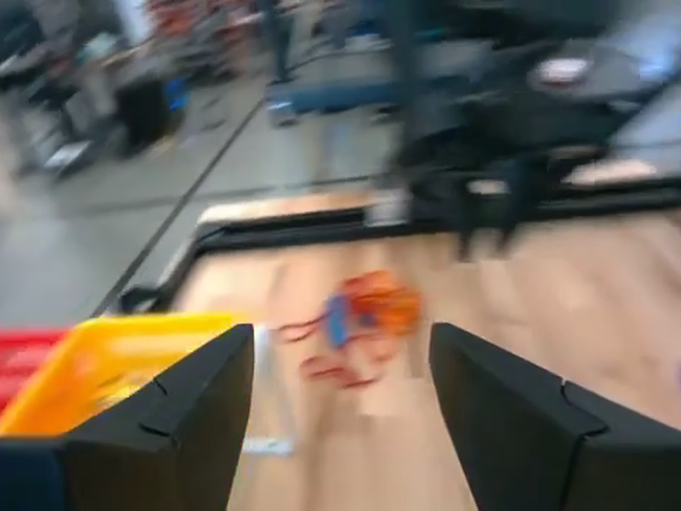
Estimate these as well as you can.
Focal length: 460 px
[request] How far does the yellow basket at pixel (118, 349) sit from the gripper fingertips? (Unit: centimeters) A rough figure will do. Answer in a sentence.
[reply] Distance from the claw tips to the yellow basket at pixel (118, 349) is estimated at 23 cm.
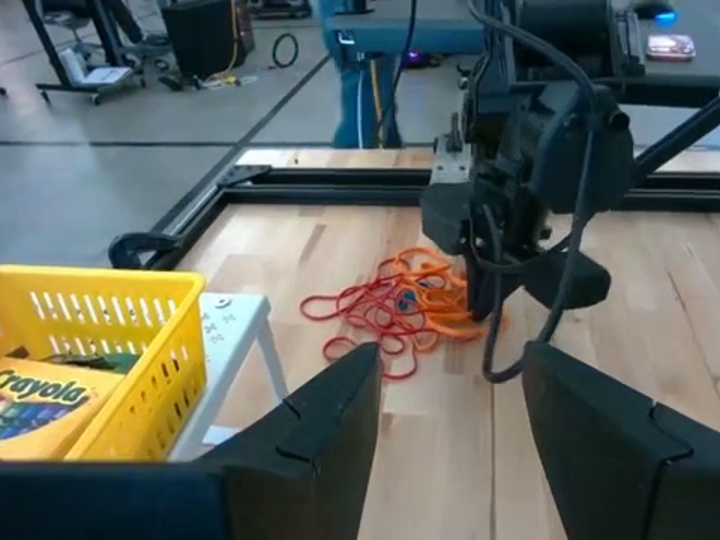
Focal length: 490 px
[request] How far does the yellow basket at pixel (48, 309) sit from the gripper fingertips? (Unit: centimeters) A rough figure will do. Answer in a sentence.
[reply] Distance from the claw tips to the yellow basket at pixel (48, 309) is estimated at 21 cm.
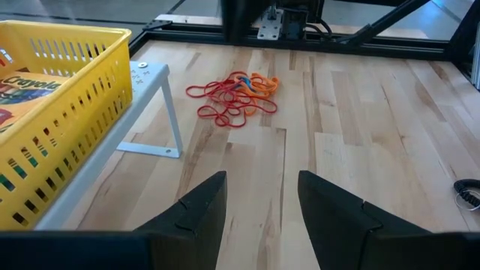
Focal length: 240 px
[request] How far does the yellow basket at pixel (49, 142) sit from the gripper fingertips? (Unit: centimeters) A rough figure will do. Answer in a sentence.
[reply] Distance from the claw tips to the yellow basket at pixel (49, 142) is estimated at 11 cm.
